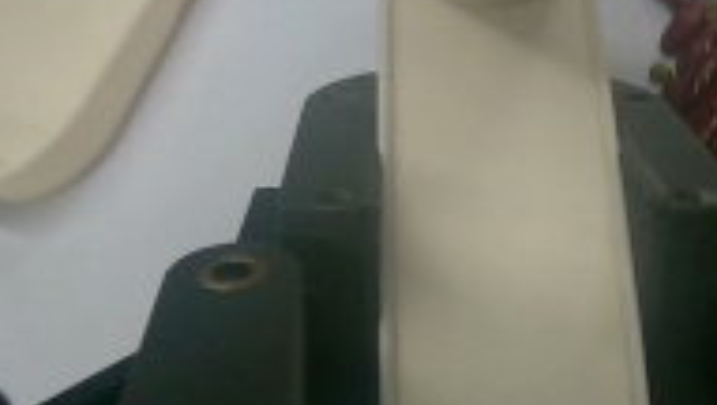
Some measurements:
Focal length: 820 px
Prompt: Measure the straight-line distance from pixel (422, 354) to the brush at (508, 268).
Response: 12 mm

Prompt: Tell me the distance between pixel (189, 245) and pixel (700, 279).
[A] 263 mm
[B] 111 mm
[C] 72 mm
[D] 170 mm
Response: D

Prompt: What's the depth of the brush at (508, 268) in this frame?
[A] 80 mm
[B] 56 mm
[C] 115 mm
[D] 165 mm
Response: A

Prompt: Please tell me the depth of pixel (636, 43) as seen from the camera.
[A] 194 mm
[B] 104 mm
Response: A

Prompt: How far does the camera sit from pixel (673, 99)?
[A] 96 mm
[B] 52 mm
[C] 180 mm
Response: C

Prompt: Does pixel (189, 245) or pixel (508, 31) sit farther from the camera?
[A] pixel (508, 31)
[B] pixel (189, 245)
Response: B

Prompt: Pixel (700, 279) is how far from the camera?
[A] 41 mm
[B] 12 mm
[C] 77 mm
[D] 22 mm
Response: C

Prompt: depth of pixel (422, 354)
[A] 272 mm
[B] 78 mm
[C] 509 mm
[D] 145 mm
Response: B

